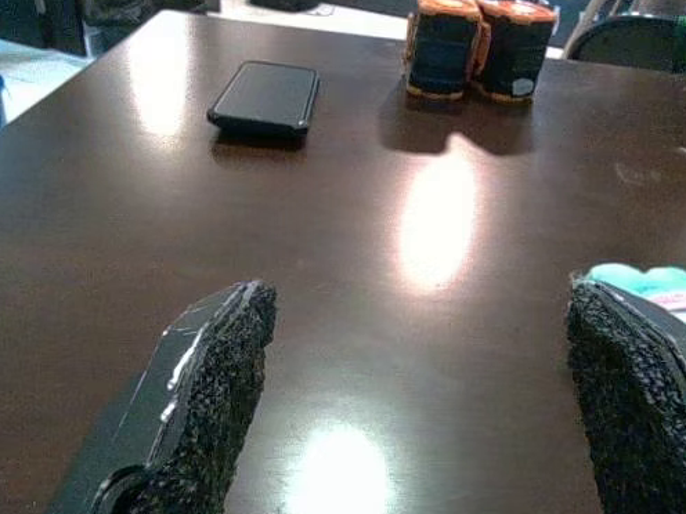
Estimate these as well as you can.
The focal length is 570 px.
what is distance of the spot at x=251, y=318 to the camera
Round it. Tell me briefly.
Answer:
The spot at x=251, y=318 sits about 10 cm away.
Work out how far the black phone at x=266, y=96 is from the camera's viewpoint. Round it. Tell me briefly.
Answer:
Close to 45 cm.
camera to the spot at x=307, y=496 distance pls
Round it. Tell me briefly.
Answer:
Its depth is about 19 cm.
If you measured from the camera, how much farther would the spot at x=487, y=289 be than the spot at x=138, y=427? Round it. Tell me briefly.
Answer:
My estimate is 22 cm.
